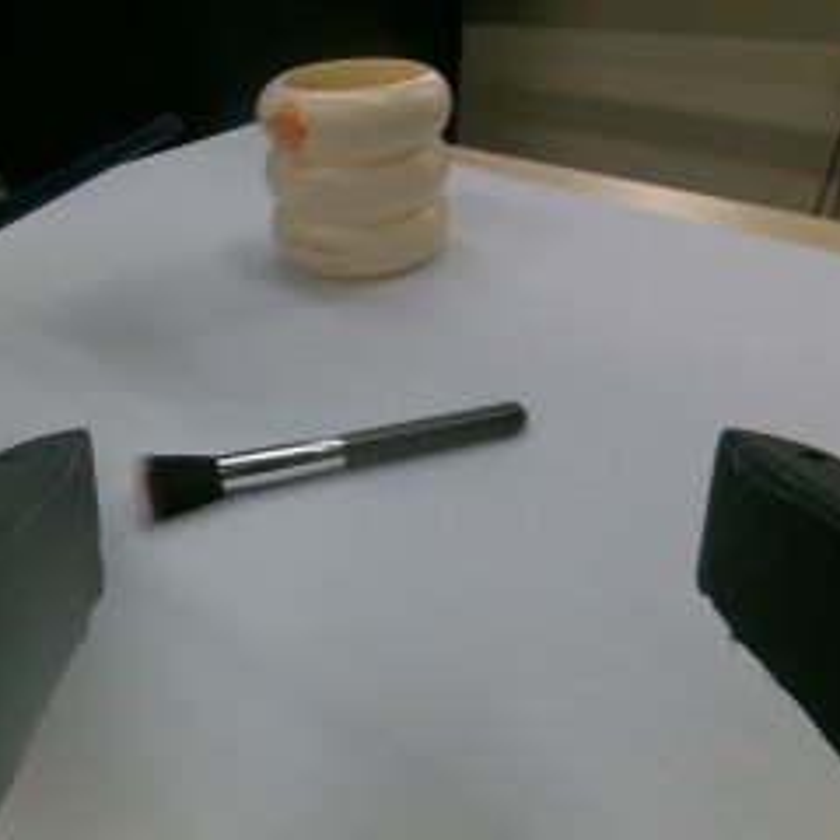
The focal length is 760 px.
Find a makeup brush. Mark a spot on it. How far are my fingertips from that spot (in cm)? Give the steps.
Where the fingertips would meet: at (395, 476), depth ≈ 11.2 cm
Makeup brush: at (190, 481), depth ≈ 27.0 cm
Ahead = object depth − fingertip depth = 27.0 − 11.2 = 15.8 cm
Right of the fingertips ≈ -6.0 cm
Down from the fingertips ≈ 1.3 cm
Distance = √(ahead² + right² + down²) = √(15.8² + (-6.0)² + 1.3²) = 17.0 cm
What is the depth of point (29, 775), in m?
0.19
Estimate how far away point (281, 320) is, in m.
0.39
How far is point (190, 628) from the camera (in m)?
0.23
